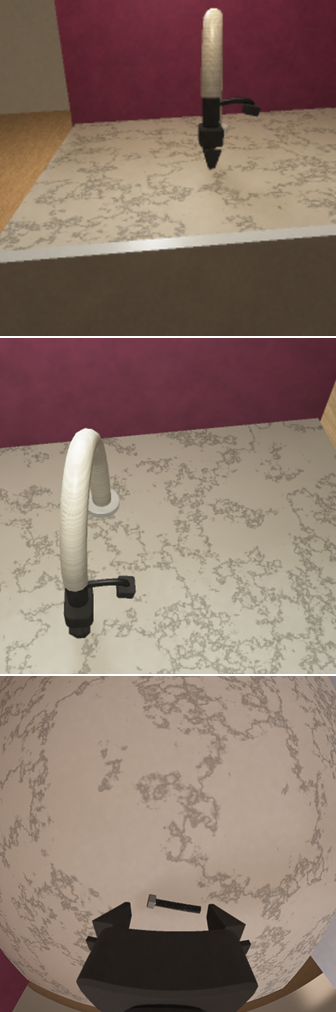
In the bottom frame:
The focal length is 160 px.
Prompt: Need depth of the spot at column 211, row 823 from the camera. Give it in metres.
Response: about 0.127 m

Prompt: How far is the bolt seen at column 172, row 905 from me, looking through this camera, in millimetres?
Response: about 137 mm

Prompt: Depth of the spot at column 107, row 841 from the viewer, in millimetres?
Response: about 130 mm

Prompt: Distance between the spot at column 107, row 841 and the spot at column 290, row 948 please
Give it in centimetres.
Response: about 33.6 cm

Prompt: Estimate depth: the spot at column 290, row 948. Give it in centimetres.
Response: about 18.1 cm

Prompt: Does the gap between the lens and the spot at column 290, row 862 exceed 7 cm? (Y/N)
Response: Y

